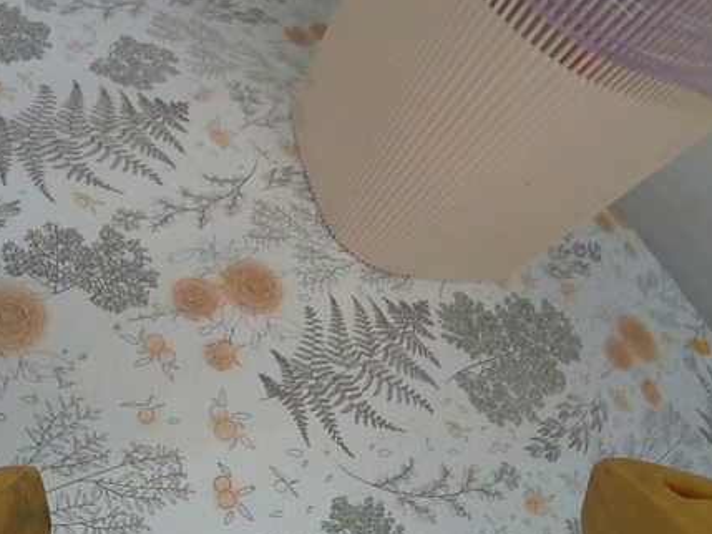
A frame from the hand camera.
Q1. Which has the larger distance to the camera, point (171, 272) or point (671, 203)?
A1. point (671, 203)

Q2. Which has the larger distance to the camera, point (141, 208) or point (95, 458)?
A2. point (141, 208)

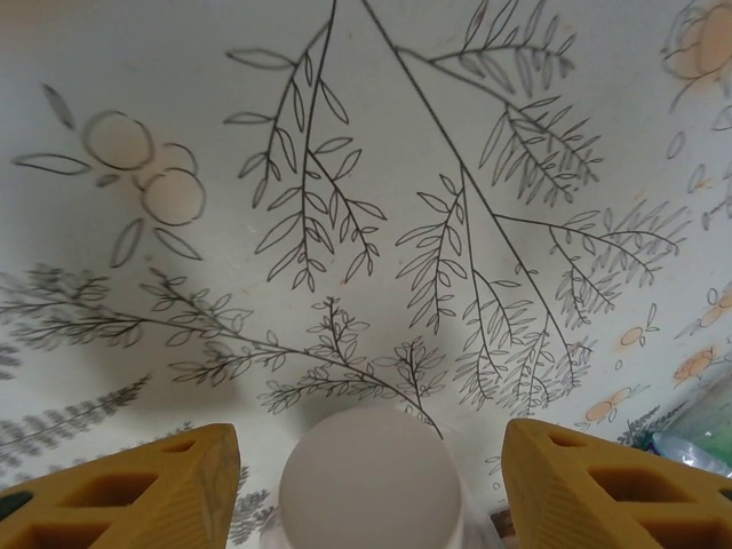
Q3. Which has the larger distance to the camera, point (381, 388) or point (426, 494)?
A3. point (381, 388)

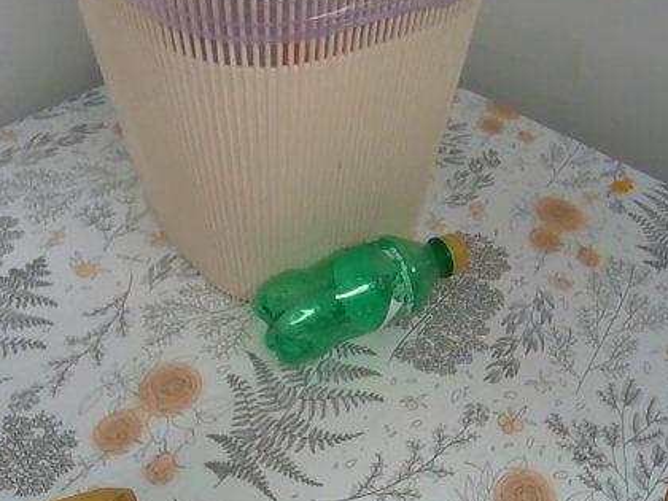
Q4. Which has the larger distance to the camera, point (512, 51) or point (388, 129)?
A4. point (512, 51)

